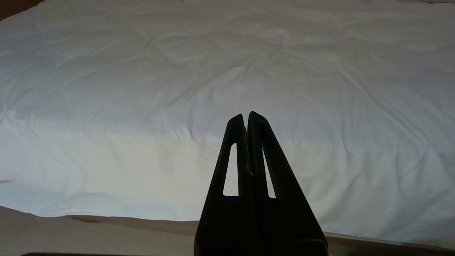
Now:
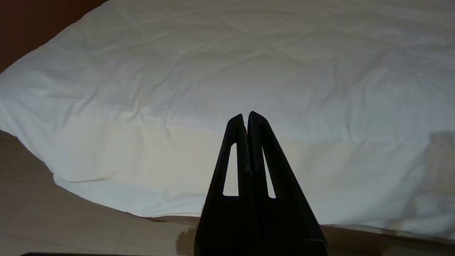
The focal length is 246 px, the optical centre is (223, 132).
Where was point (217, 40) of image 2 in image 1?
[110, 45]
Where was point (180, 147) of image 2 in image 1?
[53, 148]
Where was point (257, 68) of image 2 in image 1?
[129, 71]
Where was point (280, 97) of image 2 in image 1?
[136, 98]
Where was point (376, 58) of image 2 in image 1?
[246, 59]
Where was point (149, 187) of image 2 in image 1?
[45, 187]
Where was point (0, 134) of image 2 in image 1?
out of view
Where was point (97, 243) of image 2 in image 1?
[27, 245]
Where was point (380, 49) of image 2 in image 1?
[257, 50]
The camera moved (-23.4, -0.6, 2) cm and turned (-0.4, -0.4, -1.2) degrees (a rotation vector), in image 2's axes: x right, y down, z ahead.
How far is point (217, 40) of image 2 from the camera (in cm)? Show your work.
Same point in image 1: (110, 45)
Lens distortion: small
Corrected for the turn = (110, 45) rotated by (0.4, 0.4, 1.2) degrees = (114, 41)
Parallax in x = 114 - 217 = -103 px
Pixels from centre = 114 - 223 = -109 px
Depth = (focal length × move right - pixels from centre × move ahead) / parallax = (246 × (-23.4) - (-109) × 2) / (-103) = (-5756.4 - (-218)) / (-103) = -5538.4 / (-103) = 53.8 cm
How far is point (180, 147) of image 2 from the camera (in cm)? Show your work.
Same point in image 1: (53, 148)
Lens distortion: small
Corrected for the turn = (53, 148) rotated by (0.4, 0.4, 1.2) degrees = (55, 143)
Parallax in x = 55 - 180 = -125 px
Pixels from centre = 55 - 223 = -168 px
Depth = (focal length × move right - pixels from centre × move ahead) / parallax = (246 × (-23.4) - (-168) × 2) / (-125) = (-5756.4 - (-336)) / (-125) = -5420.4 / (-125) = 43.4 cm
